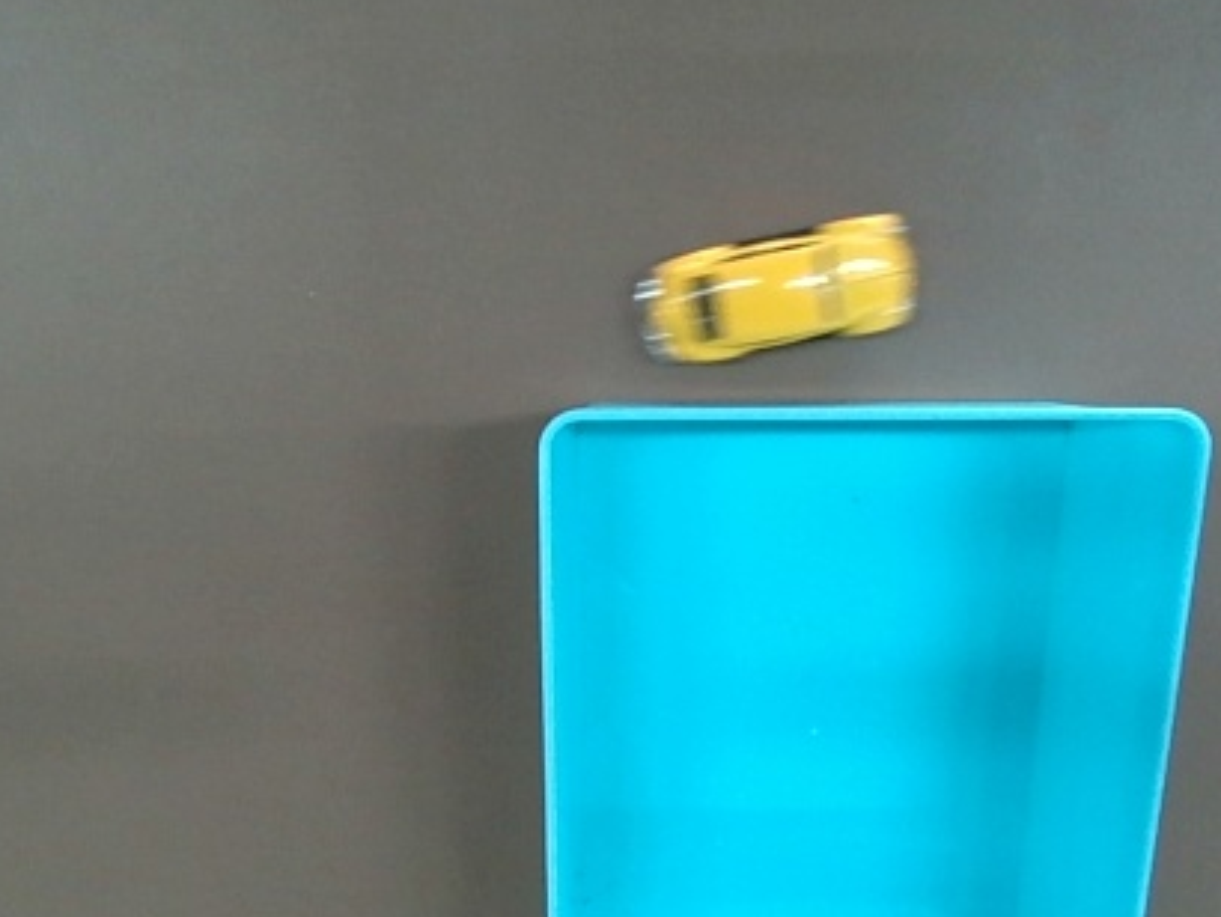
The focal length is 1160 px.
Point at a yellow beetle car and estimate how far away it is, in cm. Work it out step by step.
Position in the image: (835, 278)
Edges: (638, 320), (915, 264)
Apparent size = √((915 - 638)² + (320 - 264)²) = 283 px
Physical size ≈ 12.0 cm
Distance from the camera = focal length × physical size / apparent size = 1160 × 12.0 / 283 = 49.2 cm
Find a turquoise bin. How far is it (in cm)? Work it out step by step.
Position in the image: (862, 644)
Edges: (549, 781), (1162, 781)
Apparent size = 1162 - 549 = 613 px
Physical size ≈ 26.4 cm
Distance from the camera = focal length × physical size / apparent size = 1160 × 26.4 / 613 = 50.0 cm
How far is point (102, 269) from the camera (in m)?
0.492
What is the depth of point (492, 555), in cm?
52.3
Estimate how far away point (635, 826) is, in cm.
55.6
